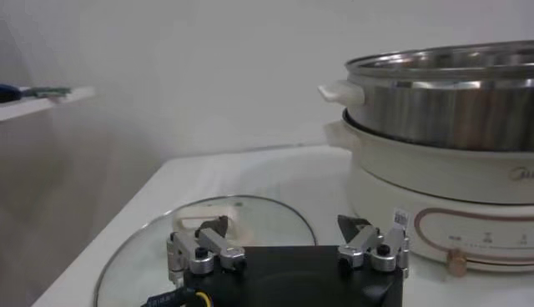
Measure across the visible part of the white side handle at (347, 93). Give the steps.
Actual size ≈ 5.1 cm
Edges: (320, 93), (364, 93)
Apparent size = 364 - 320 = 44 px
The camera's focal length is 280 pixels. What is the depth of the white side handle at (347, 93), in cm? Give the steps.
Depth = focal length * actual size / apparent size = 280 * 5.1 / 44 = 32.5 cm
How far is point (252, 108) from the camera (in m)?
0.68
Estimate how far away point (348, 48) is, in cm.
62.1
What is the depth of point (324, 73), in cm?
64.4
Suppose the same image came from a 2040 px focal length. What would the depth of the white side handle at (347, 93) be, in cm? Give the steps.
Depth = focal length * actual size / apparent size = 2040 * 5.1 / 44 = 236.5 cm
